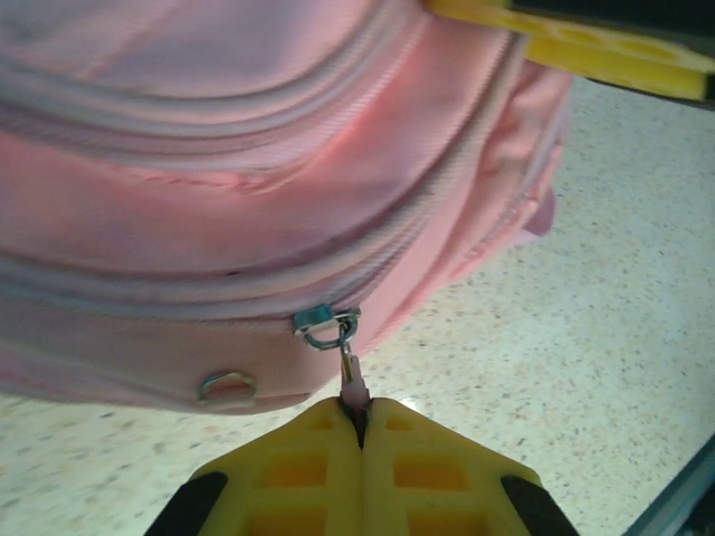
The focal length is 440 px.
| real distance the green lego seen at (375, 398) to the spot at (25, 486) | Not visible. |
